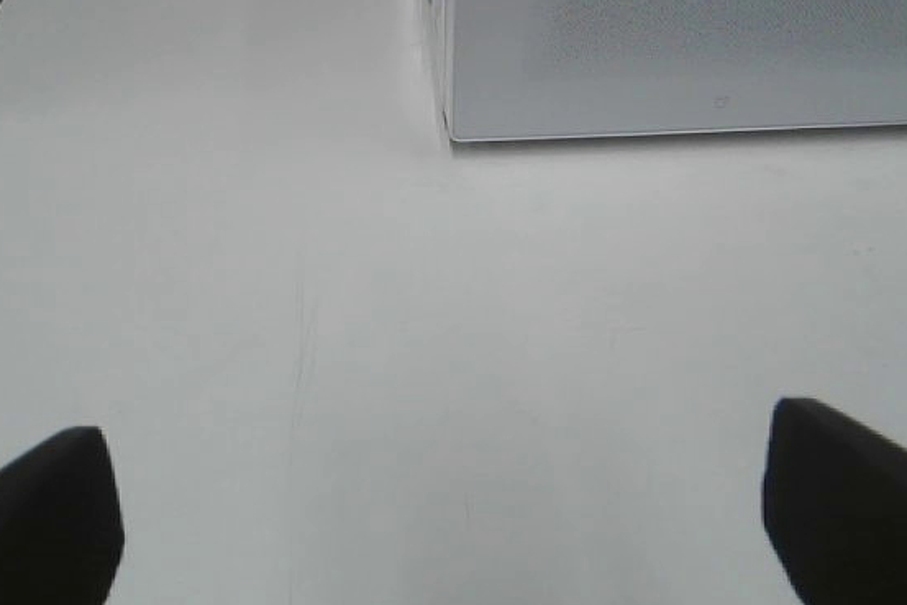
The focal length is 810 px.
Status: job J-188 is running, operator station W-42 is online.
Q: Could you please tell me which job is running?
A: Job J-188
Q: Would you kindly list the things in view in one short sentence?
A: A pale scratched surface, a grey panel-like object with a finely dotted area, and two dark gripper fingers are in view.
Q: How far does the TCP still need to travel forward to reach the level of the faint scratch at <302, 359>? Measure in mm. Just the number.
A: 305
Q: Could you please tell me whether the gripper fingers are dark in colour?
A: Yes, both gripper fingers are dark.
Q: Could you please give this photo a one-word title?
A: Scratches
